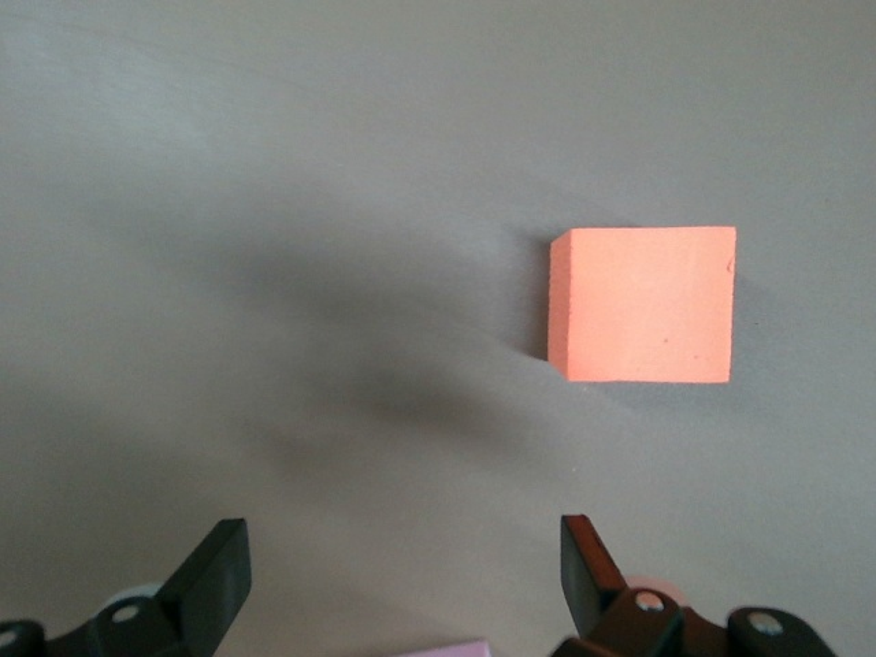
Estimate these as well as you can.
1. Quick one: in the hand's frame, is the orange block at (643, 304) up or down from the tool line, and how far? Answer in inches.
2.5 inches up
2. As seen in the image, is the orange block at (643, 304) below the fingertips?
no
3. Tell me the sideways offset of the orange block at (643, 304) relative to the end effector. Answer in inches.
3.5 inches right
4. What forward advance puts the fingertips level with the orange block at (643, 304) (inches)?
1.8 inches
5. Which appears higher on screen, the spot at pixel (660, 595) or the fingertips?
the fingertips
